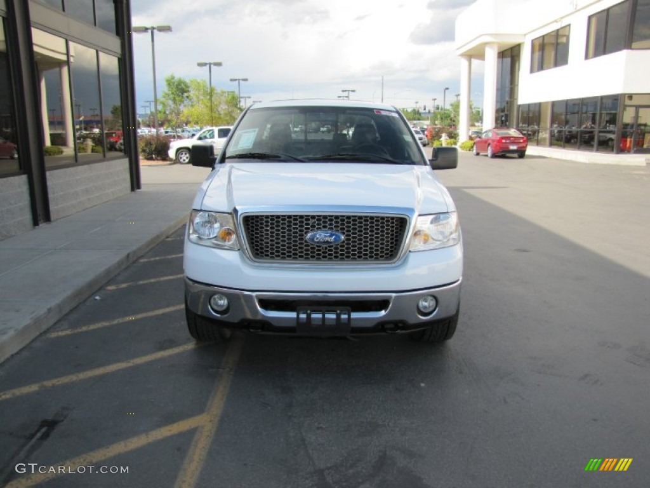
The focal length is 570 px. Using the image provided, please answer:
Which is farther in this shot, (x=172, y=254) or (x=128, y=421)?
(x=172, y=254)

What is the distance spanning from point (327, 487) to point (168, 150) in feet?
88.2

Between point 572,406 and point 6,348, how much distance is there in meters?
4.01

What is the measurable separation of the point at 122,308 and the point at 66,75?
6855 millimetres

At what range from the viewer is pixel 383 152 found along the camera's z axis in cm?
501

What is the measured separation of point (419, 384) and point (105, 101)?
36.3 ft

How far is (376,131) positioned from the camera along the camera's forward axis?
17.2 feet

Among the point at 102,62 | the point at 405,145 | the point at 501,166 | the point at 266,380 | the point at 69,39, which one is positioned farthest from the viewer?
the point at 501,166

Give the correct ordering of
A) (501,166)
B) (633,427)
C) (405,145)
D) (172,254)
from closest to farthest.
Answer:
1. (633,427)
2. (405,145)
3. (172,254)
4. (501,166)

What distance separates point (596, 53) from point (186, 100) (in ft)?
170

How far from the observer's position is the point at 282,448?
309cm

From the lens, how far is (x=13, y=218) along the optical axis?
8203 millimetres

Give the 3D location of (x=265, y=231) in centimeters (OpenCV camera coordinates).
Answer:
(-38, -8, 367)

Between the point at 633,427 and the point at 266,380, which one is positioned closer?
the point at 633,427

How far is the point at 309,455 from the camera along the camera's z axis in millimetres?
3029

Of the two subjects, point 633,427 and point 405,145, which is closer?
point 633,427

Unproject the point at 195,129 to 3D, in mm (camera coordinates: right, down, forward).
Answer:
(-13638, -12029, 60156)

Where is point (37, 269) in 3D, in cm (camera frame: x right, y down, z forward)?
(-317, 28, 629)

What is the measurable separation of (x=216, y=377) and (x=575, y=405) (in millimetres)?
2367

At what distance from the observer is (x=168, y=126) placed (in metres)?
79.5

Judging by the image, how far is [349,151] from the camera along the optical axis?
495cm

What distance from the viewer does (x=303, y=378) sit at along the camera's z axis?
3.96 meters

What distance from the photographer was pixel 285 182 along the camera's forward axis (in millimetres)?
4031
